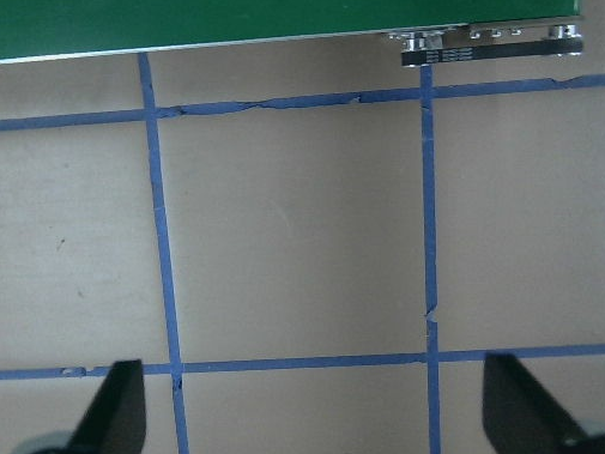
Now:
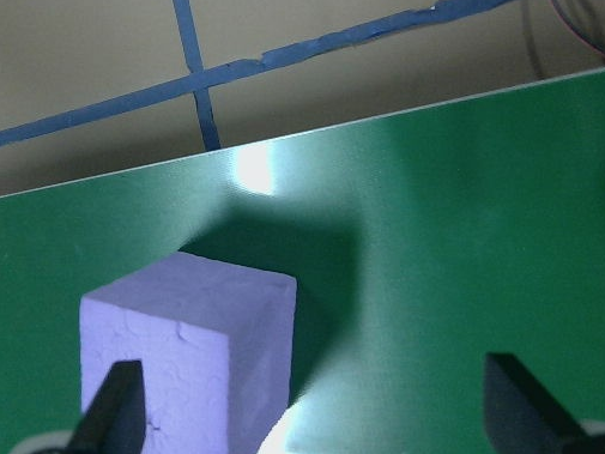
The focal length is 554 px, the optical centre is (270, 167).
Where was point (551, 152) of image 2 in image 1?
out of view
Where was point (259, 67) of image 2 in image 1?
out of view
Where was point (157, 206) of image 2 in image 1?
out of view
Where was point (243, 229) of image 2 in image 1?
out of view
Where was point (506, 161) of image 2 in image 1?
out of view
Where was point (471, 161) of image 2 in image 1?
out of view
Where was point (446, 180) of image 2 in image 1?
out of view
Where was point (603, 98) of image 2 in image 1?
out of view
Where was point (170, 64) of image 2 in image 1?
out of view
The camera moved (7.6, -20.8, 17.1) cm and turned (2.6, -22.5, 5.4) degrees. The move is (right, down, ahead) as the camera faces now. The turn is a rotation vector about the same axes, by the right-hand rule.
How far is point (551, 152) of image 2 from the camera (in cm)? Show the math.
Match in image 1: out of view, so can't triangulate
Estimated depth: about 17.6 cm
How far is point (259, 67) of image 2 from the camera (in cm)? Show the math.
Match in image 1: out of view, so can't triangulate
Estimated depth: about 29.2 cm
